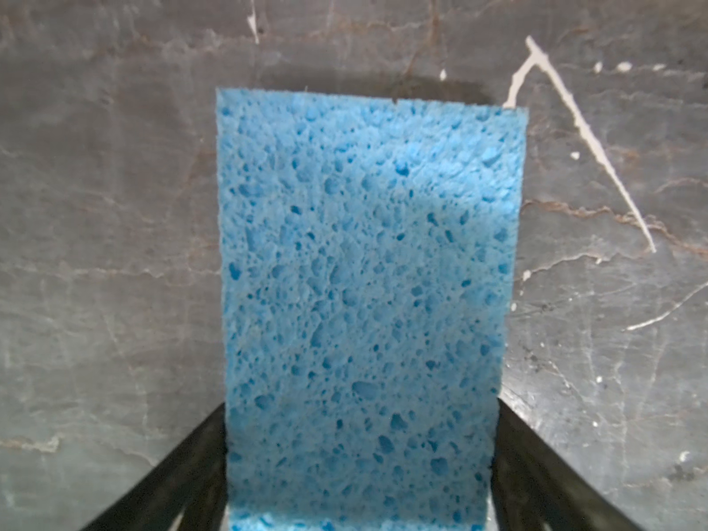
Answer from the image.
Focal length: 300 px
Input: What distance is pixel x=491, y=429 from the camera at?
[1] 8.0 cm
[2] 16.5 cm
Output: 1
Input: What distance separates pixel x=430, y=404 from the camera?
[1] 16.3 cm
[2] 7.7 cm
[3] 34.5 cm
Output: 2
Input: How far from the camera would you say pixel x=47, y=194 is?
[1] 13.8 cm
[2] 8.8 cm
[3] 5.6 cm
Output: 2
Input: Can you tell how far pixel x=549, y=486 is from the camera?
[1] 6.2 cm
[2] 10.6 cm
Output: 1
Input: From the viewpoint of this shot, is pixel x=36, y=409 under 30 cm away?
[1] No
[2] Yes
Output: 2
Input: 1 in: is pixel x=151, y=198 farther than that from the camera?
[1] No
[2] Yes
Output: 2
